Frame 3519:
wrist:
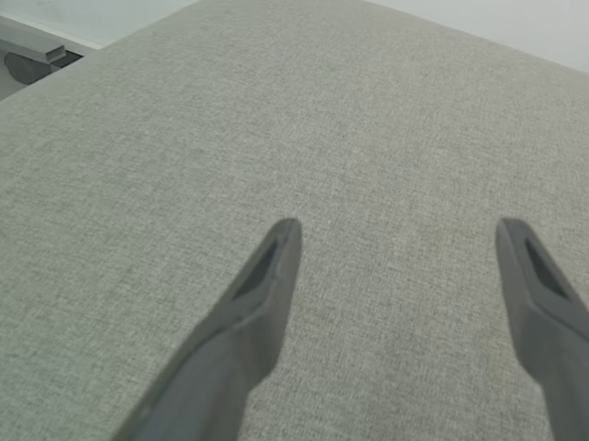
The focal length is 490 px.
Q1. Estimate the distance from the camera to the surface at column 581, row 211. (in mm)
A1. approximately 226 mm

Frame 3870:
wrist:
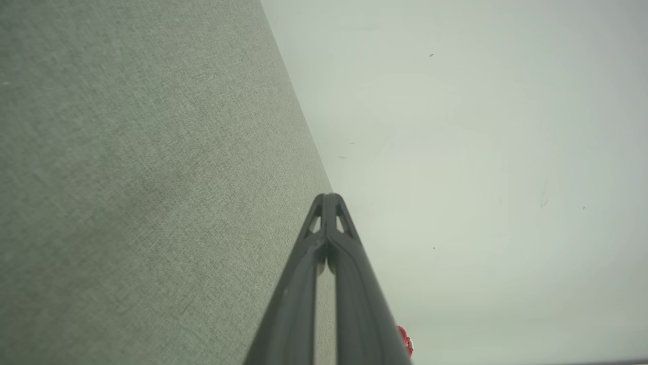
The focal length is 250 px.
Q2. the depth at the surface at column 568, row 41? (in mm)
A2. approximately 411 mm

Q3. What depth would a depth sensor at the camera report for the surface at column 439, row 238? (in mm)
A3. approximately 713 mm

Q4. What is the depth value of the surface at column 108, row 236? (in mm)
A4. approximately 101 mm

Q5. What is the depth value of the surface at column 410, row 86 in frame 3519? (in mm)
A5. approximately 303 mm

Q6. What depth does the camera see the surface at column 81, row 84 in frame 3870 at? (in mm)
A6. approximately 98 mm

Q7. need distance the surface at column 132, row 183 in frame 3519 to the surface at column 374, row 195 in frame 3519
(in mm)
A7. approximately 108 mm

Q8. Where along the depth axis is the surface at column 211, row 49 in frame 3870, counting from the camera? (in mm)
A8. approximately 175 mm

